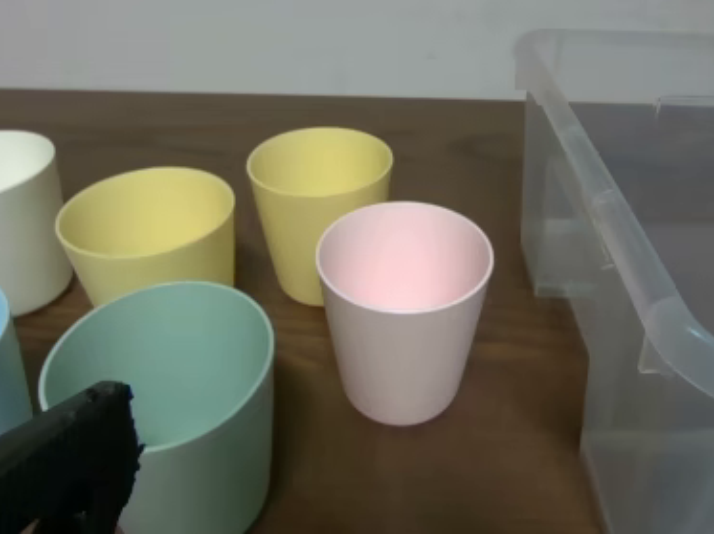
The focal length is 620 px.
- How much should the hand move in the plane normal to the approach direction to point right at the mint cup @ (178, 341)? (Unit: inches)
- The gripper should go 3.8 in left and 3.7 in down.
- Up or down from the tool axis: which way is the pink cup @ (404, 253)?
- The gripper should go down.
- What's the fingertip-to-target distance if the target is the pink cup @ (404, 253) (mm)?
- roughly 210 mm
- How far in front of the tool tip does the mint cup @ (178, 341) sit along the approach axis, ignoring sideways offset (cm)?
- Approx. 12.9 cm.
